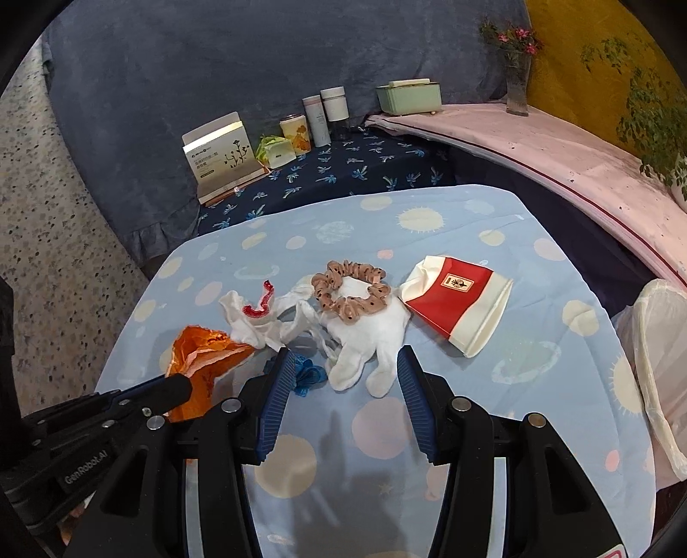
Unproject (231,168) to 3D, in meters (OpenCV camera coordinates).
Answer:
(-0.374, -0.396, 0.754)

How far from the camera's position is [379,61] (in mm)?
684

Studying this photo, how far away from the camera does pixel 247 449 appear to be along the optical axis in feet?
0.20

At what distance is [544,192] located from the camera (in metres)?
0.47

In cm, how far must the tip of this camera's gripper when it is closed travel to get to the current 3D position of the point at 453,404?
6.3

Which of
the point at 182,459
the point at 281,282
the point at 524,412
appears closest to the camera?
the point at 182,459

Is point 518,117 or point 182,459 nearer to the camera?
point 182,459

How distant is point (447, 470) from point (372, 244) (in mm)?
262

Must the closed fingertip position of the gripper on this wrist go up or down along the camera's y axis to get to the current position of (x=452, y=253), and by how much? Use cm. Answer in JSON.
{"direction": "up", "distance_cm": 7.8}

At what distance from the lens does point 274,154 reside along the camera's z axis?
73.5 centimetres

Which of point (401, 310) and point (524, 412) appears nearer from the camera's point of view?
point (524, 412)

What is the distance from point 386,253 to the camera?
0.31m

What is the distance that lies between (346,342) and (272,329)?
0.06m

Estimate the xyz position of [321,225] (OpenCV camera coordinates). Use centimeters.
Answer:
(-3.5, -9.2, 38.1)

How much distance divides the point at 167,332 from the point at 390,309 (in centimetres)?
29.6

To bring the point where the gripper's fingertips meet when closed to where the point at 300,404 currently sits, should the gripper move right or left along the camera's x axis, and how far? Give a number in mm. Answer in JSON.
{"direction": "left", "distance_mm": 38}

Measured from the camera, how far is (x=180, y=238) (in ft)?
2.61

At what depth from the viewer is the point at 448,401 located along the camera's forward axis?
78 mm

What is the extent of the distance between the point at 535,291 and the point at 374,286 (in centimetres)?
17.0

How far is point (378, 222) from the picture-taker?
35.9 centimetres

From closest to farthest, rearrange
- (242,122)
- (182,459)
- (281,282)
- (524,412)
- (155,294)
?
(182,459)
(524,412)
(281,282)
(155,294)
(242,122)

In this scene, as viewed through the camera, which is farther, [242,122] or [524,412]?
[242,122]

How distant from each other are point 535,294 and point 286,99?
2.938 feet

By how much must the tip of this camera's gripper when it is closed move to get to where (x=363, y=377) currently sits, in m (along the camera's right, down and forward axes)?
(0.014, 0.036, 0.080)

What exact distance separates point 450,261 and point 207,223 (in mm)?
572

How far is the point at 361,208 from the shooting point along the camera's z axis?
0.40m

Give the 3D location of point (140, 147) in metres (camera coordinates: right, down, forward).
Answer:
(-0.648, -0.445, 0.561)
